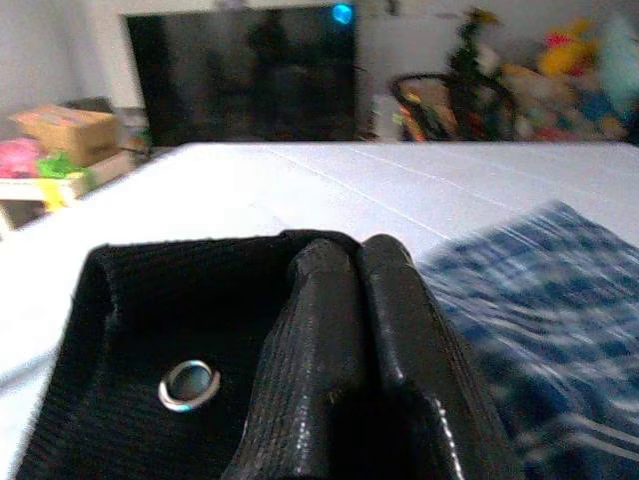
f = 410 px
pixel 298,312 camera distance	72 millimeters.
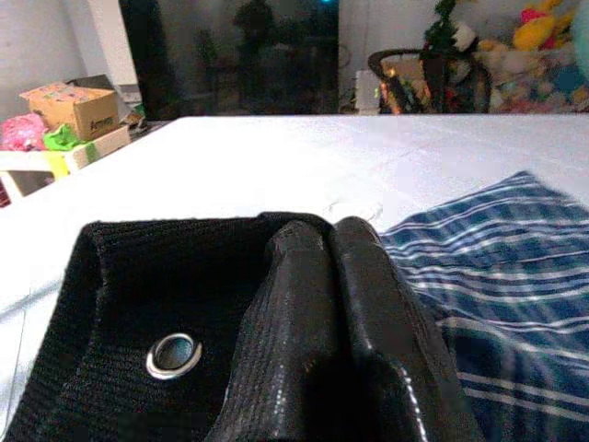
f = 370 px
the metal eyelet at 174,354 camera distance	87 millimeters.
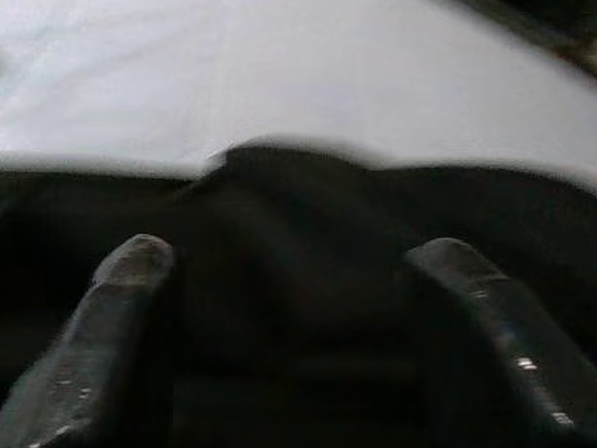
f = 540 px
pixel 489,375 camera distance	69 millimeters.
